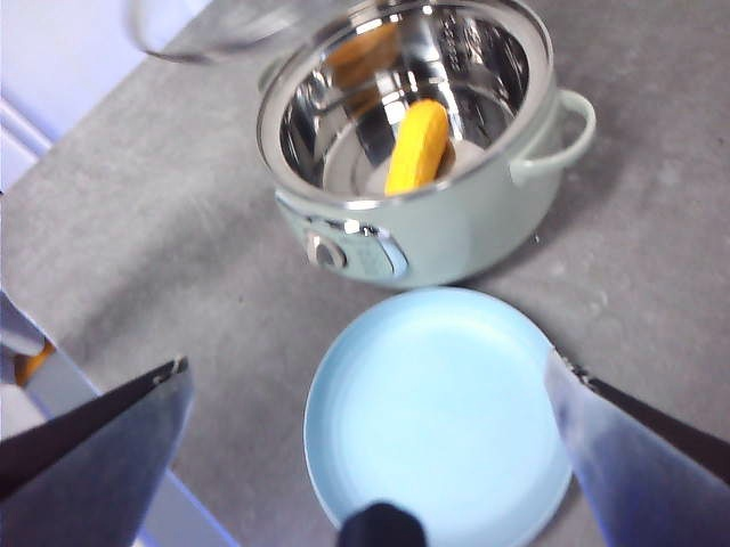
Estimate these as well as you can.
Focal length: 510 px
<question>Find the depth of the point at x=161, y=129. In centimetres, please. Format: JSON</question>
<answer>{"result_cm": 71.1}</answer>
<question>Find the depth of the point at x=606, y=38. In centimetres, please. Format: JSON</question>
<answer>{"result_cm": 53.8}</answer>
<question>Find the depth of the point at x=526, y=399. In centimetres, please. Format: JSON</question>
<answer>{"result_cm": 37.1}</answer>
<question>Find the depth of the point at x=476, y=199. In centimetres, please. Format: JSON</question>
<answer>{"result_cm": 34.8}</answer>
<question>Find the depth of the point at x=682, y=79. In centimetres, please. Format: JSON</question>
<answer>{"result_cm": 48.0}</answer>
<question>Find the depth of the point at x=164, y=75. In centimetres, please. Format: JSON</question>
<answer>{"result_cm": 78.2}</answer>
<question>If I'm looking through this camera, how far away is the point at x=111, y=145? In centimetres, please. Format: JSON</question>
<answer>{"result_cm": 72.8}</answer>
